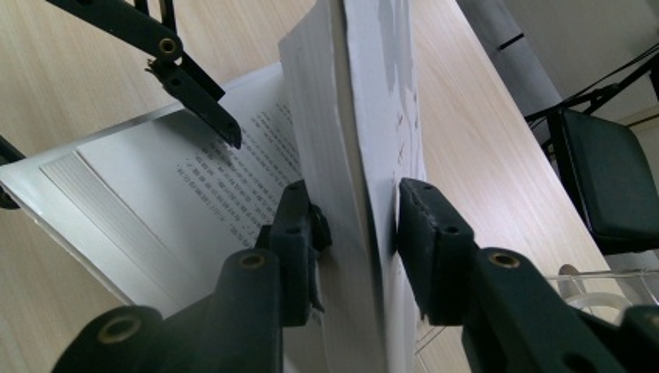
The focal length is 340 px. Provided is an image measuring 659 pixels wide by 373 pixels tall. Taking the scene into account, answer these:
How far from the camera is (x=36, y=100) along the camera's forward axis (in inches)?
8.25

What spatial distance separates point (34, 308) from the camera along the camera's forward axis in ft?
0.592

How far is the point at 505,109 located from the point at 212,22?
0.350m

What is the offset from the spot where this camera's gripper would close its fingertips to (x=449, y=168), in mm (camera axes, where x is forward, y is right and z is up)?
(234, 115, 24)

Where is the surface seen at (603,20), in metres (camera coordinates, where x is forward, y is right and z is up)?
(1.082, 0.886, 0.532)

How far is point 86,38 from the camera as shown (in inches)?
9.15

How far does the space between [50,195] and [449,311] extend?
0.413 ft

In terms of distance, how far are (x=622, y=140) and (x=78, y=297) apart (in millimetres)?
1288

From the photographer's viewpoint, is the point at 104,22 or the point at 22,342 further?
the point at 22,342

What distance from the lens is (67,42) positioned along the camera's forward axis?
0.227 meters

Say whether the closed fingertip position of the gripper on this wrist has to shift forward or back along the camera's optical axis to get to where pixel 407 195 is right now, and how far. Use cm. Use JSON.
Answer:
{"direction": "back", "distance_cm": 1.9}

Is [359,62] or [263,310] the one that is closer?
[263,310]

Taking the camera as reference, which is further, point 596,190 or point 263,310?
point 596,190

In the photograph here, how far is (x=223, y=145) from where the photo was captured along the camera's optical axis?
0.152 meters

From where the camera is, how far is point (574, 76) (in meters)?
1.199

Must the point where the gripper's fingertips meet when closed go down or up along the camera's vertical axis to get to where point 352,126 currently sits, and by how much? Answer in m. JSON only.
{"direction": "up", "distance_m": 0.020}

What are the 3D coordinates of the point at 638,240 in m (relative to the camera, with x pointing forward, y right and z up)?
(0.858, 0.790, -0.139)

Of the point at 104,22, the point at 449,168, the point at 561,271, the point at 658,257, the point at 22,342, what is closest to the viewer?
the point at 104,22

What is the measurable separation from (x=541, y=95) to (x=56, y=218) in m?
1.807

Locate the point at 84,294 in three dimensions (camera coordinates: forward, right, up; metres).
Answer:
(0.191, -0.139, -0.062)

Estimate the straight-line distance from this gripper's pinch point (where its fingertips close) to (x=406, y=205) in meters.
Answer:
0.023

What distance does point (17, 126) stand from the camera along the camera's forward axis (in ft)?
0.661

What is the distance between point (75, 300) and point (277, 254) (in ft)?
0.598

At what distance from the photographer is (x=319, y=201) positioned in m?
0.090

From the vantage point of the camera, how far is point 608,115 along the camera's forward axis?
3.667ft

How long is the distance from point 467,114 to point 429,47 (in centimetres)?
8.9

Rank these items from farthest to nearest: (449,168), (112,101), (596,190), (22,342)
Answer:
1. (596,190)
2. (449,168)
3. (112,101)
4. (22,342)
